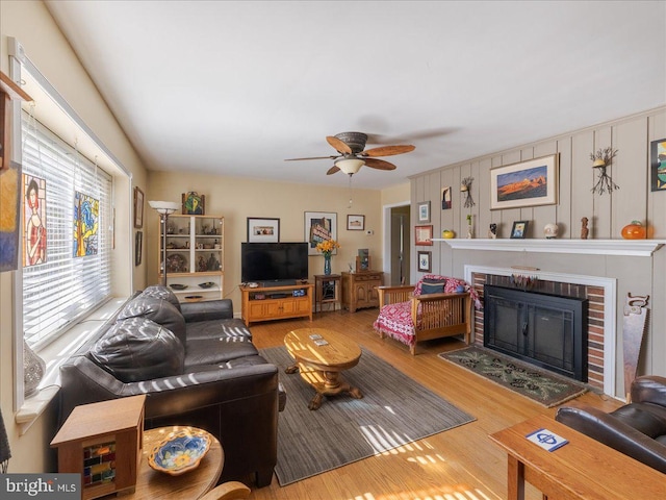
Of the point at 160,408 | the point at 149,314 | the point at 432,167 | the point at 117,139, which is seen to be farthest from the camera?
the point at 432,167

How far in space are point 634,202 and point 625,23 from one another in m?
1.72

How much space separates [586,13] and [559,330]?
9.07 feet

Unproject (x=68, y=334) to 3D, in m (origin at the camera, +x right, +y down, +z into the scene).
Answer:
(-1.75, 0.56, 2.00)

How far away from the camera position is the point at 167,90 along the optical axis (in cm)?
219

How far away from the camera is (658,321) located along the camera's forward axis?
246cm

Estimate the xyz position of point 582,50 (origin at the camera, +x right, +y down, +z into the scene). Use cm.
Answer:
(141, -113, 172)

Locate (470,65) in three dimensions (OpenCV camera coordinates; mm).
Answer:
(842, -1128, 1853)

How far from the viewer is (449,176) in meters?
4.39

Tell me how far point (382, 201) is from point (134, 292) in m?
4.77

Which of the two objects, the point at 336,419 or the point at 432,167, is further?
the point at 432,167

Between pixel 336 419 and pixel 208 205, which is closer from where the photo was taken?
pixel 336 419

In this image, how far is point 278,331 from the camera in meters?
4.62

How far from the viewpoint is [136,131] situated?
3.03 meters

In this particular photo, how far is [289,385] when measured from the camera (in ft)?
9.55

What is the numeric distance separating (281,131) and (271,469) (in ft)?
8.98

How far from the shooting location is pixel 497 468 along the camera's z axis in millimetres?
1855

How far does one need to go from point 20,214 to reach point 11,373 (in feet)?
1.86

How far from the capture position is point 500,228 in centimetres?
372

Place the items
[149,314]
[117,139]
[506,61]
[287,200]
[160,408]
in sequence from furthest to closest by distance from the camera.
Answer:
[287,200], [117,139], [149,314], [506,61], [160,408]

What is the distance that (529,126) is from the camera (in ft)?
9.38

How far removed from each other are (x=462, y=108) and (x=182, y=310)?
334cm

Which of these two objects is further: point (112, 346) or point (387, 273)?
point (387, 273)
